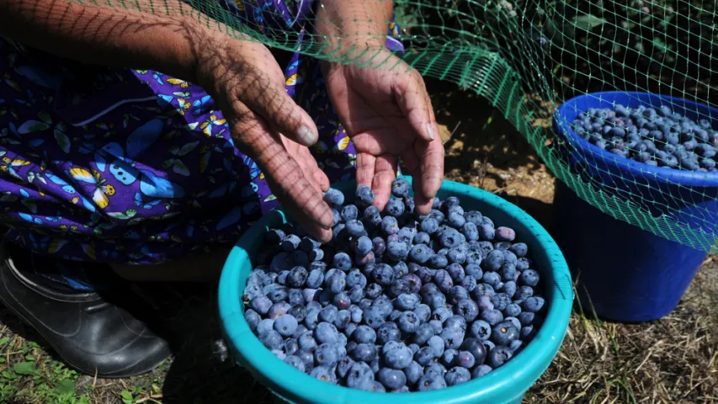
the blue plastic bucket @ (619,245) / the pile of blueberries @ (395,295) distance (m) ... 0.33
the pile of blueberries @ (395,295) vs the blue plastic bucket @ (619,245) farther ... blue plastic bucket
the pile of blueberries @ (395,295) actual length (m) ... 0.27
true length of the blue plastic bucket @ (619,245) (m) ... 0.26
